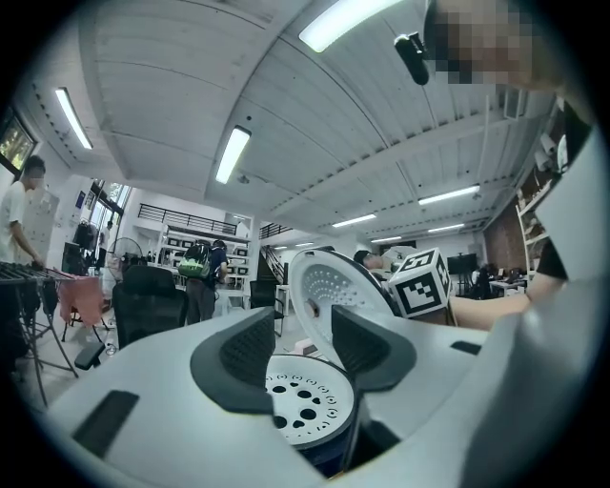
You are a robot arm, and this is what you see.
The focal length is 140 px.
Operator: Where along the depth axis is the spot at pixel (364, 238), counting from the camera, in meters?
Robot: 4.69
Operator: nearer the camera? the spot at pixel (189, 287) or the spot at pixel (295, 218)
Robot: spot at pixel (189, 287)
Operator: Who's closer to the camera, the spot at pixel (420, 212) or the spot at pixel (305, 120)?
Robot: spot at pixel (305, 120)
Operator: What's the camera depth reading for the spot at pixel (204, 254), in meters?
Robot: 1.40
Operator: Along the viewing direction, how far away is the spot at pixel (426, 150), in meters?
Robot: 1.33
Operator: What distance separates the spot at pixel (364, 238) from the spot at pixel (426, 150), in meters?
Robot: 3.57
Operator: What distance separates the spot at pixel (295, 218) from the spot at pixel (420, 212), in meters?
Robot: 3.62
